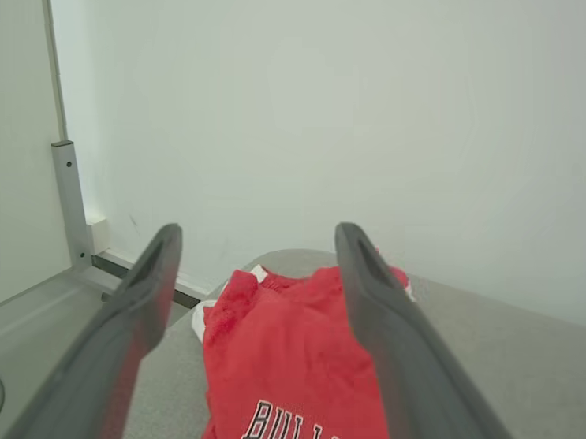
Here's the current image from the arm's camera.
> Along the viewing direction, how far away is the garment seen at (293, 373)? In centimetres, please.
24.9 centimetres.
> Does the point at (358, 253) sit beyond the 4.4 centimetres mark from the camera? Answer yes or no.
Yes.
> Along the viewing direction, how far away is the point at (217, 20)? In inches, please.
24.5 inches.
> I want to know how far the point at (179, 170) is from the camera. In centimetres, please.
74.1 centimetres.
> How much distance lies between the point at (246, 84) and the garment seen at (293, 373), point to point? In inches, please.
20.1 inches.
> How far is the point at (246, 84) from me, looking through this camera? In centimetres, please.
63.4 centimetres.
